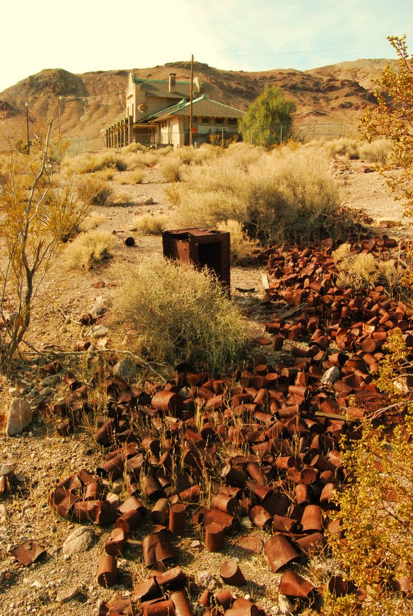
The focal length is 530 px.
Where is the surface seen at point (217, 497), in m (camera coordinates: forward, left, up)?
(3.10, -0.06, -1.11)

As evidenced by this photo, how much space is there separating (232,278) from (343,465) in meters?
4.30

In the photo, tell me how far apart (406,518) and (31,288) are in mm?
3959

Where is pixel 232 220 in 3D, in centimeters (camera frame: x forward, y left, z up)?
(873, -43, 144)

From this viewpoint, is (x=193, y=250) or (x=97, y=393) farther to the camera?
(x=193, y=250)

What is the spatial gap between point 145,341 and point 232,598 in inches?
107

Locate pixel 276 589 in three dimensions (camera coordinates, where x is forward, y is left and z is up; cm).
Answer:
(251, -33, -133)

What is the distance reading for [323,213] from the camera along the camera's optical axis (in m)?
8.80

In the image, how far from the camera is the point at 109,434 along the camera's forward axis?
3848mm

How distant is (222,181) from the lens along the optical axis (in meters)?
10.1

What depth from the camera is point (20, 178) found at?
21.1ft

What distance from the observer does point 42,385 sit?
4.55m

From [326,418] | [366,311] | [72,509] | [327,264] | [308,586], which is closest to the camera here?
[308,586]

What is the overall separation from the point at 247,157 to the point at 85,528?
1539cm

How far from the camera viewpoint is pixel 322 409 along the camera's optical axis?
12.8ft

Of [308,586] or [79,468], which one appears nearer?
[308,586]

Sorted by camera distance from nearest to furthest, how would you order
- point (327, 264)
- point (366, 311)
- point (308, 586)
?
point (308, 586), point (366, 311), point (327, 264)

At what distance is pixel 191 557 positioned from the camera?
9.14ft

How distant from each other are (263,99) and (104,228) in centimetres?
3432

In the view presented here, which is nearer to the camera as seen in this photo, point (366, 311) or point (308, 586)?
point (308, 586)

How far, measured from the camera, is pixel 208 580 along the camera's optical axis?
2.57m

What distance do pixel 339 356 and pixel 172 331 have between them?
1524mm

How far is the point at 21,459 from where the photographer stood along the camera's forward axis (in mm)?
3691
